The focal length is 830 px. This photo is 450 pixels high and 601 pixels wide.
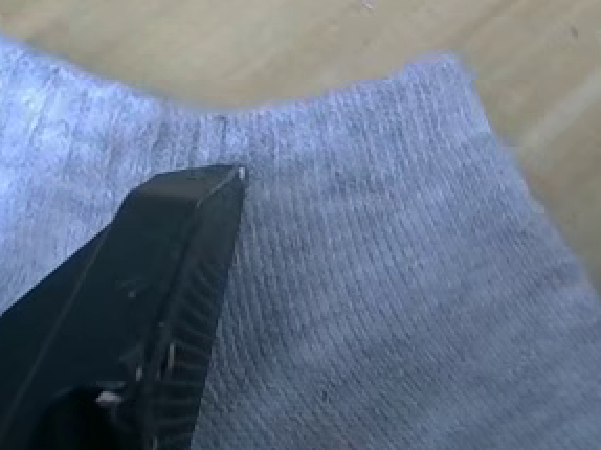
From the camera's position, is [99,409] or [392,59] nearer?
[99,409]

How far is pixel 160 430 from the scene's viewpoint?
0.072 meters

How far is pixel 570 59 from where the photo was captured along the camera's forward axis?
125mm

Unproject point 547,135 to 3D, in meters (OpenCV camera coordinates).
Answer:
(0.037, -0.013, 0.119)

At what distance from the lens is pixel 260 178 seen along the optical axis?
0.372ft

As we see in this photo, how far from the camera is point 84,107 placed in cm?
11.9

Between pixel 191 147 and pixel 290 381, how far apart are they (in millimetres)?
37

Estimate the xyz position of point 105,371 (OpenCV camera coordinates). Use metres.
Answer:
(-0.015, 0.011, 0.066)

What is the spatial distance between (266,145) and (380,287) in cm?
2.7

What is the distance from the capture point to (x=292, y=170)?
4.49 inches

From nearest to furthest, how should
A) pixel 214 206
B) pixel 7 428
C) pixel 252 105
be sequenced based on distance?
pixel 7 428
pixel 214 206
pixel 252 105

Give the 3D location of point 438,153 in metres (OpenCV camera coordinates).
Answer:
(0.019, -0.010, 0.115)

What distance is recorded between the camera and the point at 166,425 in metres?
0.074

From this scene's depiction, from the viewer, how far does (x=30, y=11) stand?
0.140 m

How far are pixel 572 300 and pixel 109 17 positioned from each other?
0.086 meters

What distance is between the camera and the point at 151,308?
0.234 feet

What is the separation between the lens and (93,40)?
136 mm

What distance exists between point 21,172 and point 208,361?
4.3cm

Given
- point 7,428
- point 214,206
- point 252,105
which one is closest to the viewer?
point 7,428

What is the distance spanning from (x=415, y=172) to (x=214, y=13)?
0.046 m

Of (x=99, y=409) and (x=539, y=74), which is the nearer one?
(x=99, y=409)

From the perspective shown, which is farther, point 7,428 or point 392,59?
point 392,59
